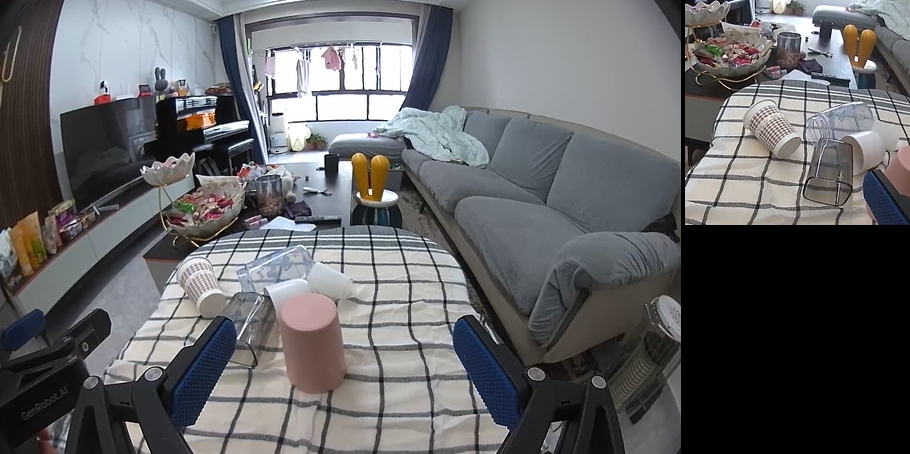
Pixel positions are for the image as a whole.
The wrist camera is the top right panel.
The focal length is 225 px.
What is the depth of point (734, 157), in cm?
38.3
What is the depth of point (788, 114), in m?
0.501
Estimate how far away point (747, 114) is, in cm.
40.2
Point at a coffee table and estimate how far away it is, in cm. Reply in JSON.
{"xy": [696, 88], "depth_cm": 77.0}
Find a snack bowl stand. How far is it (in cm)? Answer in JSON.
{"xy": [731, 59], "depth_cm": 76.0}
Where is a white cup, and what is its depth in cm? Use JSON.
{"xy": [864, 150], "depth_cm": 32.5}
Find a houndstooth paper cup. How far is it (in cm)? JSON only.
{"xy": [771, 128], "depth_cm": 37.3}
